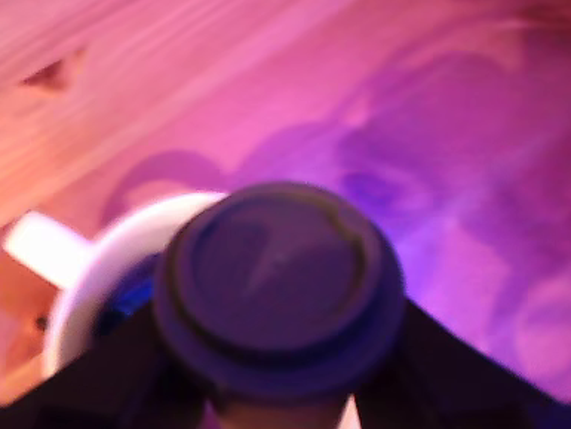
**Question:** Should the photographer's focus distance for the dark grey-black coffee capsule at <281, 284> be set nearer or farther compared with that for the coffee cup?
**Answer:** Nearer.

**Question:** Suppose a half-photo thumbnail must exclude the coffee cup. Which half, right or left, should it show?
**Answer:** Right.

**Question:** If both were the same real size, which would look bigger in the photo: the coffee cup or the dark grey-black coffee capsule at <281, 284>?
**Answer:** The dark grey-black coffee capsule.

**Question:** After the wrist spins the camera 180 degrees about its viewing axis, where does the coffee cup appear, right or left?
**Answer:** Right.

